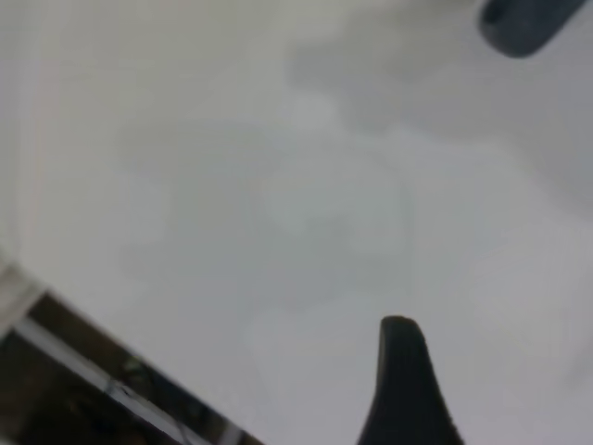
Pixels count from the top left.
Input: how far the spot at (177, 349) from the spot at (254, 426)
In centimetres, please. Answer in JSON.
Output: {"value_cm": 9.2}
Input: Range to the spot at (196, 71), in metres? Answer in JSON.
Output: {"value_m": 0.301}
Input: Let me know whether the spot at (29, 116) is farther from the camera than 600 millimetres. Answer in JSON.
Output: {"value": false}
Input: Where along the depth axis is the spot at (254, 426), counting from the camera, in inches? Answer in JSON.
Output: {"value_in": 17.9}
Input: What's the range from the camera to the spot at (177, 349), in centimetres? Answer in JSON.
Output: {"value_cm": 42.4}
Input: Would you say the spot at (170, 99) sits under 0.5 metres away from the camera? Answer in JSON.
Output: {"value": true}
